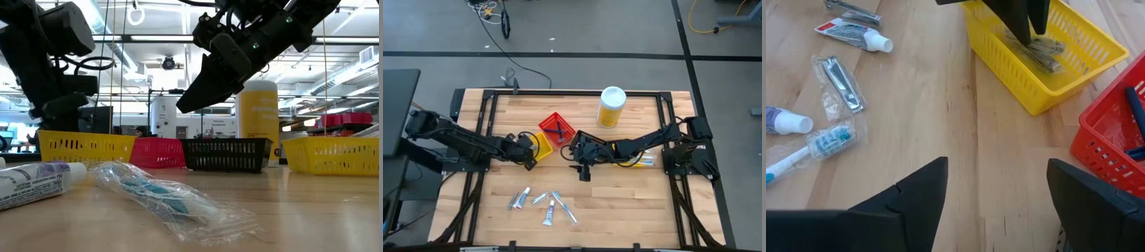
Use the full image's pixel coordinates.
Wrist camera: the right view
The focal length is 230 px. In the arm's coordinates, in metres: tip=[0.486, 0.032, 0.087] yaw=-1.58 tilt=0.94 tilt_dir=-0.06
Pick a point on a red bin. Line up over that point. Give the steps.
Red bin: at (1138, 126)
Going straight down, the gripper lands at: (985, 211)
Gap right in the image: about 0.158 m
Gap up in the image: about 0.084 m
Image right, in the arm's axes = (cos(yaw), sin(yaw)) = (cos(-1.58), sin(-1.58)) = (-0.009, -1.000)
Image up, in the arm's axes = (-sin(yaw), cos(yaw)) = (1.000, -0.009)
Move = gap right * image right + gap up * image up = 0.158 * (-0.009, -1.000) + 0.084 * (1.000, -0.009) = (0.083, -0.159) m
Goal = tip + move = (0.486, 0.032) + (0.083, -0.159) = (0.569, -0.127) m
Distance to move = sqrt(0.083^2 + (-0.159)^2) = 0.179 m
Lined up already (within 0.02 m)? 0.179 >= 0.02, so no
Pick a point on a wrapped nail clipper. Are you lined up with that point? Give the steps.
Wrapped nail clipper: at (841, 83)
Going straight down, the gripper lands at: (985, 211)
Gap right in the image: about -0.150 m
Gap up in the image: about 0.122 m
Image right, in the arm's axes = (cos(yaw), sin(yaw)) = (cos(-1.58), sin(-1.58)) = (-0.009, -1.000)
Image up, in the arm's axes = (-sin(yaw), cos(yaw)) = (1.000, -0.009)
Move = gap right * image right + gap up * image up = -0.150 * (-0.009, -1.000) + 0.122 * (1.000, -0.009) = (0.123, 0.149) m
Goal = tip + move = (0.486, 0.032) + (0.123, 0.149) = (0.609, 0.181) m
Distance to move = sqrt(0.123^2 + 0.149^2) = 0.193 m
Lined up (within 0.02 m)? 0.193 >= 0.02, so no
